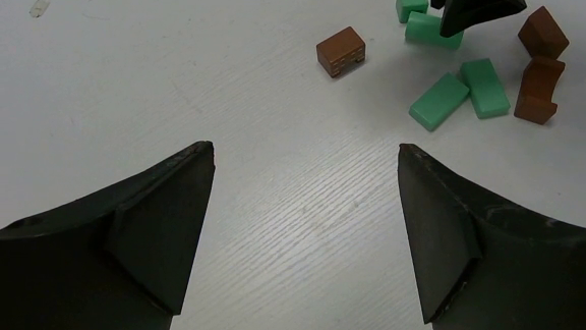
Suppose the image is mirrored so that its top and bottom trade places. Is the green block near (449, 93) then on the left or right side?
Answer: Right
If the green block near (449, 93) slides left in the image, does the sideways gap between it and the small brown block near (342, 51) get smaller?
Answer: Yes
